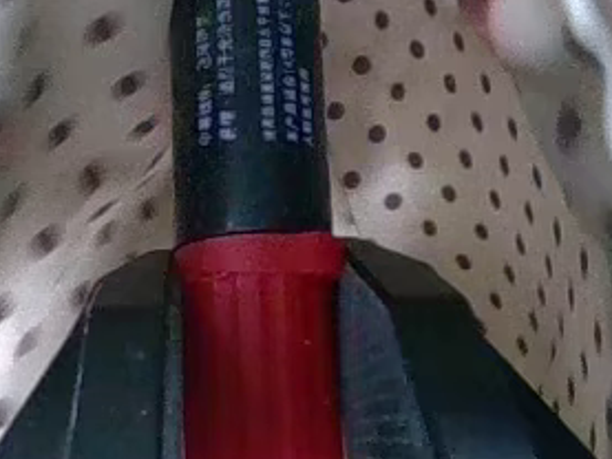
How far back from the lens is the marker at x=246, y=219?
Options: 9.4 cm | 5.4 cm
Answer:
9.4 cm
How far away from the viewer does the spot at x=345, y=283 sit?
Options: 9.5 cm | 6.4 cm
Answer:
9.5 cm
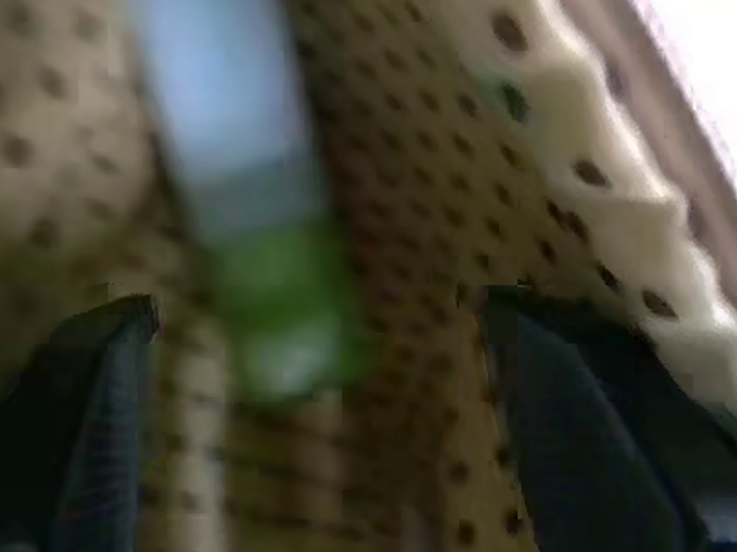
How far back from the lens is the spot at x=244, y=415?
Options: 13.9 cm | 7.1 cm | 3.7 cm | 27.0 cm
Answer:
13.9 cm
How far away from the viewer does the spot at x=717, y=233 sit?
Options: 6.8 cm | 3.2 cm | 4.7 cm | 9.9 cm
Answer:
6.8 cm
